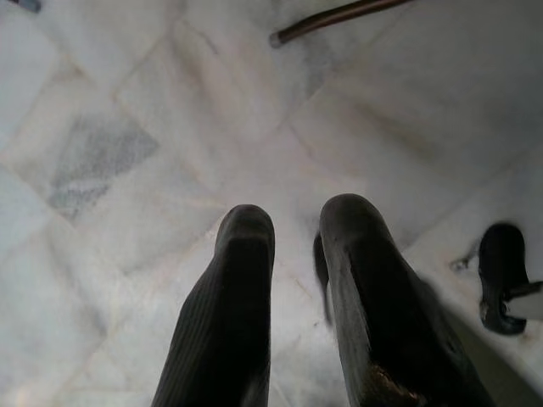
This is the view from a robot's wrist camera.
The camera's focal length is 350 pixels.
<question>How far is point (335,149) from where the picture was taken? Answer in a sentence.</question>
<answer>I'd estimate 64.7 centimeters.</answer>
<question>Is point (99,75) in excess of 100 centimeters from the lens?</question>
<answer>no</answer>
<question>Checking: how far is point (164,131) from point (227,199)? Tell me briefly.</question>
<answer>~18.2 centimeters</answer>
